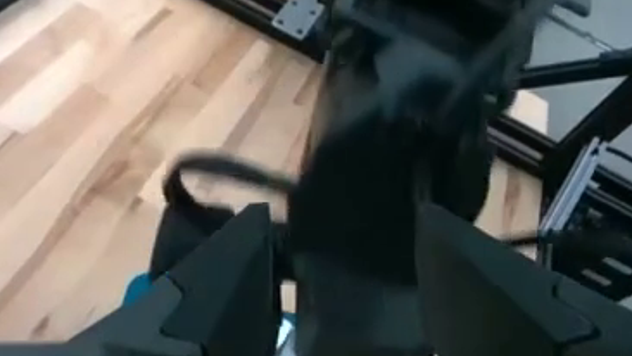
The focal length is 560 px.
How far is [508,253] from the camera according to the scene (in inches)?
3.33

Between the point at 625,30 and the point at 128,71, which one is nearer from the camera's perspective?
the point at 128,71

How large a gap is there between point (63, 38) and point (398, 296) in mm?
599

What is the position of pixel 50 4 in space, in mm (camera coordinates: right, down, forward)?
(-337, -220, 680)

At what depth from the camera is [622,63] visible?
64.9 centimetres

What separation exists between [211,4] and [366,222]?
2.188 ft

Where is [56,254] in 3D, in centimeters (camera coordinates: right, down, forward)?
(-24.2, 7.1, 51.6)

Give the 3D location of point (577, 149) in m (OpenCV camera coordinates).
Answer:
(0.347, -0.039, 0.755)

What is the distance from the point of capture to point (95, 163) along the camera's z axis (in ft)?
1.907

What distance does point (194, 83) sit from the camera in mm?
687

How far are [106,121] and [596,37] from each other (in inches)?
106.37

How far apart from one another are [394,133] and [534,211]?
2.123 feet

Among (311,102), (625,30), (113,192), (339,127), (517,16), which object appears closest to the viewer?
(339,127)

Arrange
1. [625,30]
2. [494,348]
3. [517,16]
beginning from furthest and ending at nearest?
[625,30], [517,16], [494,348]

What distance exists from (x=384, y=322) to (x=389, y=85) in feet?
0.309

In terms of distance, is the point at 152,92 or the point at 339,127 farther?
the point at 152,92

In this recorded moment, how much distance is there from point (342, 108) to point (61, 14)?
2.062 feet

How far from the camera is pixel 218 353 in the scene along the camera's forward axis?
0.062 meters

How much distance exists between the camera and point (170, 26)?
730 millimetres

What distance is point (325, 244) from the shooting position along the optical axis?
19.8 centimetres

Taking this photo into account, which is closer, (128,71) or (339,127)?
(339,127)

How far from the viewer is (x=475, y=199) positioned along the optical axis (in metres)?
0.186

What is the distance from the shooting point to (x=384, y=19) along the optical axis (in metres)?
0.210
